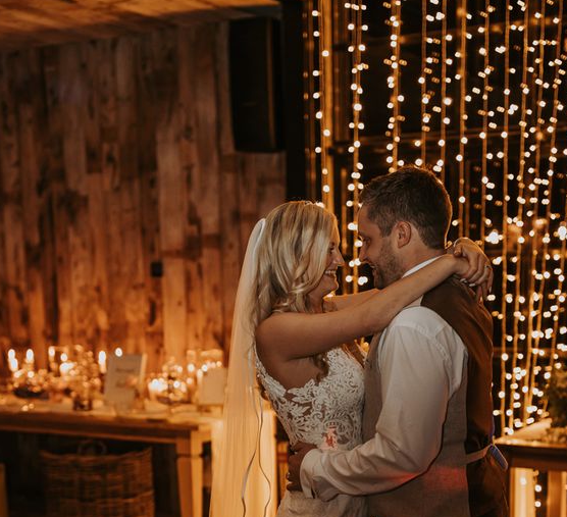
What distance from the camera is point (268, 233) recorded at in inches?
96.1

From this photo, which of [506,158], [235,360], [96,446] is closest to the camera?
[235,360]

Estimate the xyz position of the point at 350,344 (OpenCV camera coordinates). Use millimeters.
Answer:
(198, 253, 2711)

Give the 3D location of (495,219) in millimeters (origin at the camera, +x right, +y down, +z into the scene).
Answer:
(1028, -188, 4437)

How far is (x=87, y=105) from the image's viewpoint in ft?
17.7

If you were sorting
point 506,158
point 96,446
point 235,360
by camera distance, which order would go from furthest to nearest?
point 96,446 → point 506,158 → point 235,360

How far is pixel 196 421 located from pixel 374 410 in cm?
235

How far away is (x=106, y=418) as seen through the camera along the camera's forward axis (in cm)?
454

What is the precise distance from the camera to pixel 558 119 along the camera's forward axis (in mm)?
4329

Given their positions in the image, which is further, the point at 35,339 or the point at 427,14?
the point at 35,339

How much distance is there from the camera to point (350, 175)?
4.74 m

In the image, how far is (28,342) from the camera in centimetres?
570

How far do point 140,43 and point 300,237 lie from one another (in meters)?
3.17

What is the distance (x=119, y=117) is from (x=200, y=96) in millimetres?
546

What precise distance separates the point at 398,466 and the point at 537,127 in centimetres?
265

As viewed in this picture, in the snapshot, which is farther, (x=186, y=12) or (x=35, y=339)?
(x=35, y=339)

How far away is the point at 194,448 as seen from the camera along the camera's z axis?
4.33 meters

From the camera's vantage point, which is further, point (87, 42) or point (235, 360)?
point (87, 42)

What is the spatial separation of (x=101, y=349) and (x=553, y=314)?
261 cm

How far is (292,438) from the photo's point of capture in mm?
2498

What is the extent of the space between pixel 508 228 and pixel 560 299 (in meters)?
0.41

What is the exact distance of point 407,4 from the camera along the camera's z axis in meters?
4.61

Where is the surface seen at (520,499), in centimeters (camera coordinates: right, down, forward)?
(104, 106, 402)
